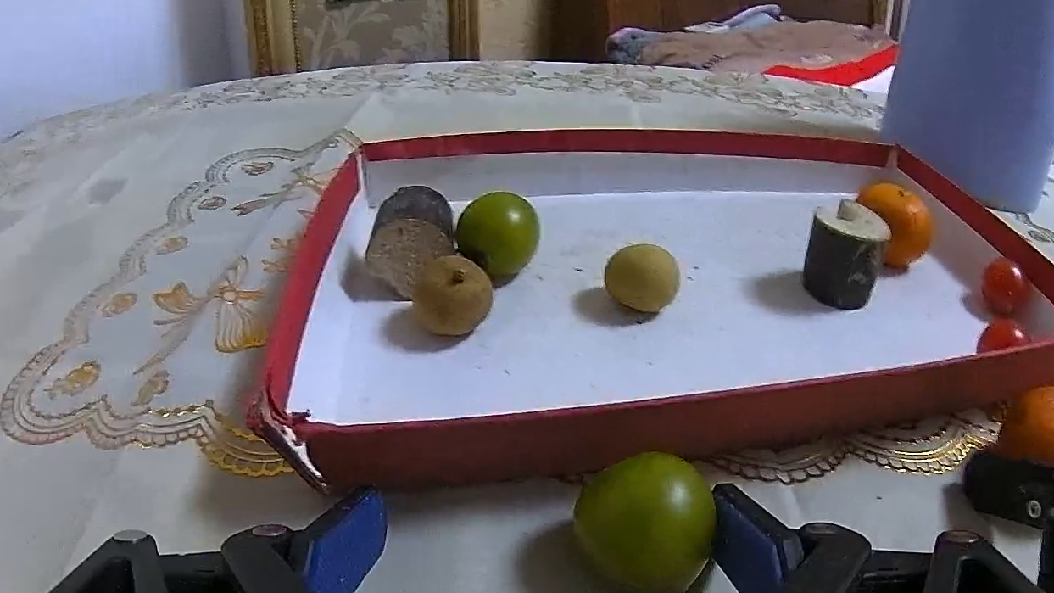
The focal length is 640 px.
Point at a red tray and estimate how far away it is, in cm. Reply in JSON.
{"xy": [564, 381], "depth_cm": 21.0}
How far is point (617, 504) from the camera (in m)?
0.14
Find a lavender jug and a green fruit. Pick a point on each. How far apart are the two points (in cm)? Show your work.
Lavender jug: at (984, 94), depth ≈ 34.2 cm
Green fruit: at (644, 519), depth ≈ 13.4 cm
Offset in the image plane ≈ 35.6 cm
Depth offset = 34.2 − 13.4 = 20.8 cm
Distance = √(offset in the image plane² + depth offset²) = √(35.6² + 20.8²) = 41.2 cm
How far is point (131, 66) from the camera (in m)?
0.70
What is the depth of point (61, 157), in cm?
41.7
